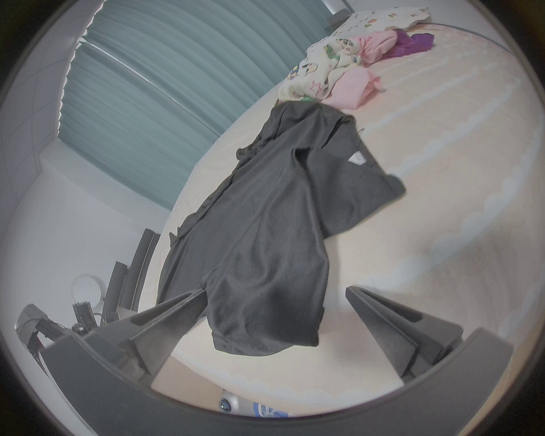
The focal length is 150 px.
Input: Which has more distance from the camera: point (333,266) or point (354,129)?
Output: point (354,129)
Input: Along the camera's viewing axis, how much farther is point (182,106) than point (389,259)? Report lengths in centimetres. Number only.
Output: 104.7
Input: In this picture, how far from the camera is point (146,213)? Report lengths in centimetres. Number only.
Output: 190.5
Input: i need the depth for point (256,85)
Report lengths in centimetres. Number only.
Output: 109.2
